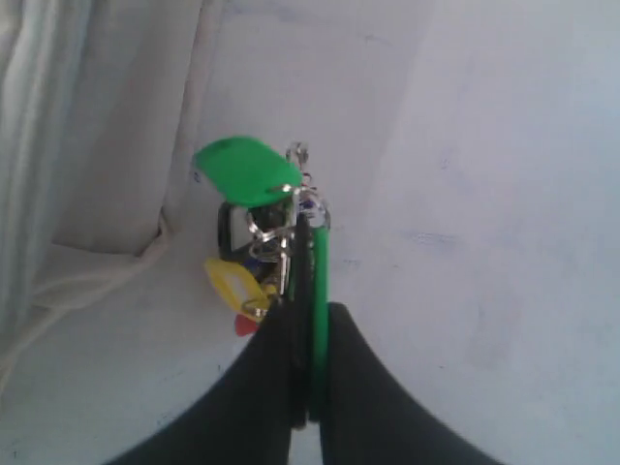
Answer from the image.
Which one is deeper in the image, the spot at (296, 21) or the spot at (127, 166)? spot at (296, 21)
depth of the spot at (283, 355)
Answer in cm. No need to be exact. 9
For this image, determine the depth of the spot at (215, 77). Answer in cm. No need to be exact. 28
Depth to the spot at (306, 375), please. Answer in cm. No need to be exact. 10
